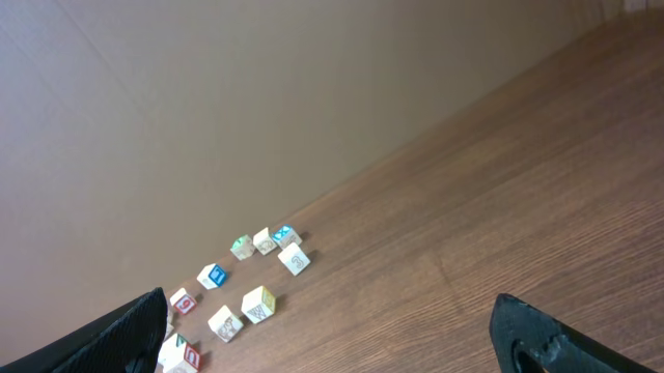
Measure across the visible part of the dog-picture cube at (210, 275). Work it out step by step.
True span ≈ 4.4 cm
Endpoints: (203, 268), (220, 285)
Span in pixels = sqrt((220 - 203)^2 + (285 - 268)^2) = 24 px
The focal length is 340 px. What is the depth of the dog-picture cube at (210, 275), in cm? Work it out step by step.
Depth = focal length * true span / span in pixels = 340 * 4.4 / 24 = 62.3 cm
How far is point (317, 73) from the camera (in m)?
0.563
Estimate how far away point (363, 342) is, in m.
0.320
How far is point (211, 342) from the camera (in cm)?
45.7
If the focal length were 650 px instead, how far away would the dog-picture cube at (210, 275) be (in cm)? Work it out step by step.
Depth = focal length * true span / span in pixels = 650 * 4.4 / 24 = 119.2 cm
